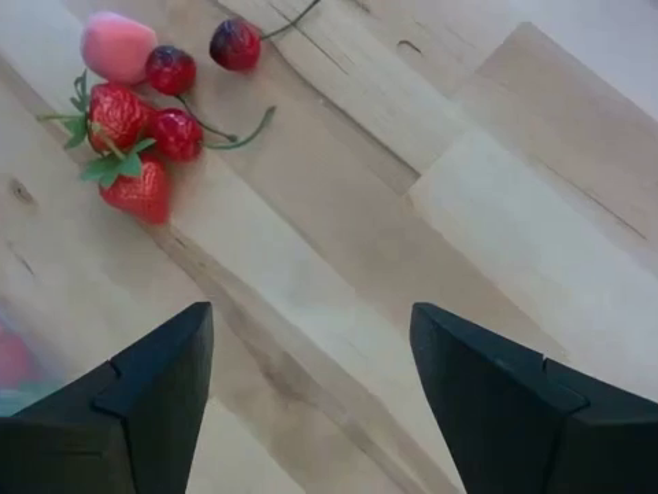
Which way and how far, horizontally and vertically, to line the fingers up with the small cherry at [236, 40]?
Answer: left 1.2 in; up 2.8 in
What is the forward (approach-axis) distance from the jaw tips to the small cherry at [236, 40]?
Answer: about 4.5 in
